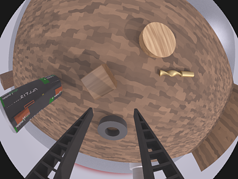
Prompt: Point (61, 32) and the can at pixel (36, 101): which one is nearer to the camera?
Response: the can at pixel (36, 101)

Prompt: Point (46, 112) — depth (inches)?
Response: 6.8 in

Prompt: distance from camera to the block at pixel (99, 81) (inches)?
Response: 4.0 in

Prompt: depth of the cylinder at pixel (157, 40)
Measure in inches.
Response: 3.6 in

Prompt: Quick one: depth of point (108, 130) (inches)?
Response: 6.8 in

